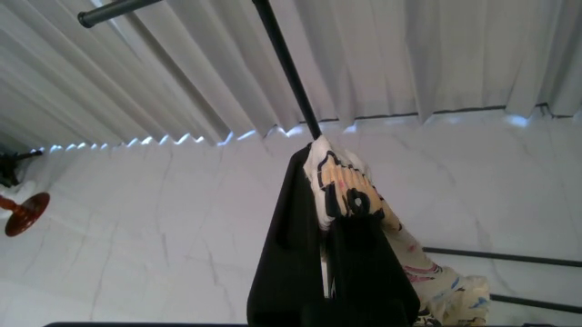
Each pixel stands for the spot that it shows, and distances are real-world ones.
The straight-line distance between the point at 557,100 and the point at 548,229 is 0.6 meters.
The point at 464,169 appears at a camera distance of 1.3 meters.
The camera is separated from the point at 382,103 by 1.6 meters.
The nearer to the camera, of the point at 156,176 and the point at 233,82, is the point at 233,82.
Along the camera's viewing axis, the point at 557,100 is 1.2 meters out.
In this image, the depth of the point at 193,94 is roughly 1.8 meters.
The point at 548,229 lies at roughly 1.1 meters from the camera.
